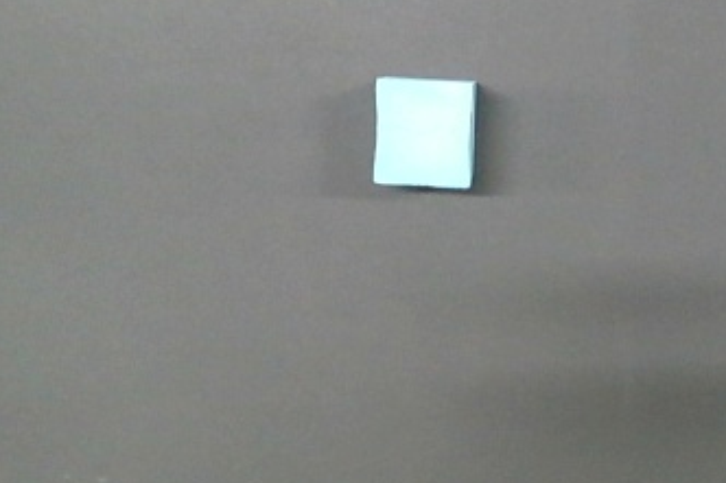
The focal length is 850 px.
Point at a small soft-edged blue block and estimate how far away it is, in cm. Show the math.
Pixel: (425, 119)
Endpoints: (423, 186), (426, 78)
Span in pixels = sqrt((426 - 423)^2 + (186 - 78)^2) = 108 px
Real span ≈ 6.5 cm
Distance from the camera = focal length * real span / span in pixels = 850 * 6.5 / 108 = 51.2 cm
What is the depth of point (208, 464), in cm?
61.0
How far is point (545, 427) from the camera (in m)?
0.596
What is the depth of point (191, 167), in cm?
56.8
